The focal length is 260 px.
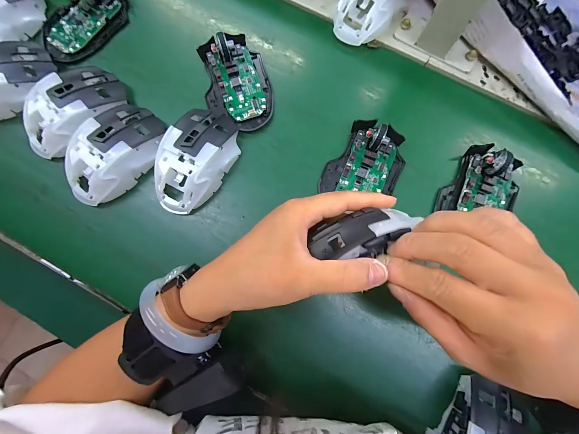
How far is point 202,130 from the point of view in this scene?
256mm

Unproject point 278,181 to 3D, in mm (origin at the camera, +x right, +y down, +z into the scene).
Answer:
(-12, -38, 279)

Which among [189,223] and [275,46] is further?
[275,46]

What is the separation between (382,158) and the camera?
274 millimetres

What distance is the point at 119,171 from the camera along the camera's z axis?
0.258 metres

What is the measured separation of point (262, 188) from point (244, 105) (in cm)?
9.5

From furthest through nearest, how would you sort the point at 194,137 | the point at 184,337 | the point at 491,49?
the point at 491,49
the point at 194,137
the point at 184,337

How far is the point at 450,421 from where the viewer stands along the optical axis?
0.234 m

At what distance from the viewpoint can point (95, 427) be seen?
0.173 m

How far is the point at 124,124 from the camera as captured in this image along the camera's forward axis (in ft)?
0.855

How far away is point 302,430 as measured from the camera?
18.3 cm

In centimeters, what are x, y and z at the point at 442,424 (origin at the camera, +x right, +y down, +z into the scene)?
(14.1, 19.2, 23.9)

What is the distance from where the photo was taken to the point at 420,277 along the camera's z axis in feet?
0.472

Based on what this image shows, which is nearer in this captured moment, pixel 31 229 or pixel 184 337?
pixel 184 337

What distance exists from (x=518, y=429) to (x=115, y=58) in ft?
1.791

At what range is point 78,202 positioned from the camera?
27.6 centimetres

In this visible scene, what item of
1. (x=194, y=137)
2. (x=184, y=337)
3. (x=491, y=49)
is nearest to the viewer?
(x=184, y=337)

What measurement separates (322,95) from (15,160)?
0.349 metres

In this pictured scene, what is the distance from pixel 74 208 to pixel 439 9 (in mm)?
422

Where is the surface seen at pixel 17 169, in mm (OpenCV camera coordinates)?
(-294, -51, 280)

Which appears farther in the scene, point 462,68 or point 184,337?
point 462,68

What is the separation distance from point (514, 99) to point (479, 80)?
0.142ft

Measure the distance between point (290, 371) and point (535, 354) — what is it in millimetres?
206
